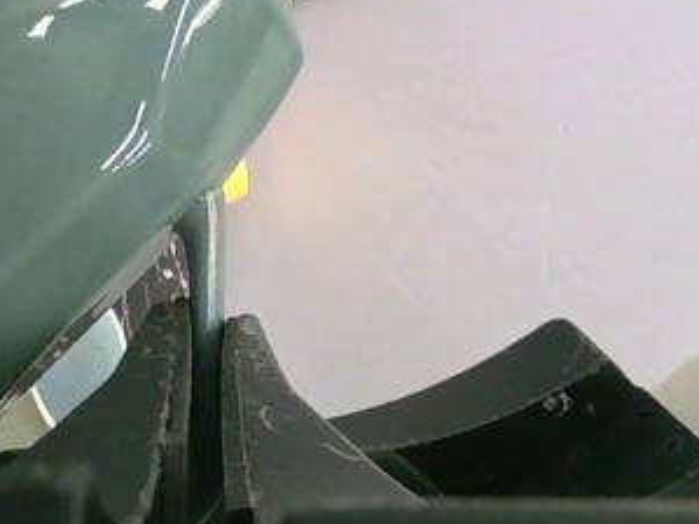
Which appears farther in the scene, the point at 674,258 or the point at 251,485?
the point at 674,258

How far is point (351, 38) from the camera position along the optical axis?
36.60 inches

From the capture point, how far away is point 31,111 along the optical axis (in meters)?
0.112

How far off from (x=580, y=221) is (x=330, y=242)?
0.733ft

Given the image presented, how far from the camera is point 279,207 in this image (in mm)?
897

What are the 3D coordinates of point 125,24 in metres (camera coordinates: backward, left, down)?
(-0.115, 0.029, -0.031)

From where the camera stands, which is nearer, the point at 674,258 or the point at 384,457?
the point at 384,457

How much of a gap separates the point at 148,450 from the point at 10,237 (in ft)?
0.139

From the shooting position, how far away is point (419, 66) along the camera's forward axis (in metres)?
0.900

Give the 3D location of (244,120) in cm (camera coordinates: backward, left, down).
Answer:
(-13.1, 1.6, -2.1)

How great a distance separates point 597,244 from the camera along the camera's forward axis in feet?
2.649

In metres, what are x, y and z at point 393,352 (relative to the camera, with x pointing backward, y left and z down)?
(-0.825, -0.036, 0.079)

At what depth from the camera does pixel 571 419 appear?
0.178 meters

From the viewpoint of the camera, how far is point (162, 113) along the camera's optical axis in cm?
12.1

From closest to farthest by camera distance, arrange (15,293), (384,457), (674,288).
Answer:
1. (15,293)
2. (384,457)
3. (674,288)

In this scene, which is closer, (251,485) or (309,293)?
(251,485)

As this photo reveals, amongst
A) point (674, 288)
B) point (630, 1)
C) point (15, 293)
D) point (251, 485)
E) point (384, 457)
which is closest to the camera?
point (251, 485)

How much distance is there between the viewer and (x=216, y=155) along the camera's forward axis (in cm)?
13.0

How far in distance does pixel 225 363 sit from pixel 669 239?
0.733 m

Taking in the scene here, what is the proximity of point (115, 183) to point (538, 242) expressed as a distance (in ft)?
2.387

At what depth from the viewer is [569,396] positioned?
177 mm

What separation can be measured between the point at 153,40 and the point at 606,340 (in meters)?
0.710

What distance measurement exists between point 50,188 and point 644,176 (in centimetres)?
75.6
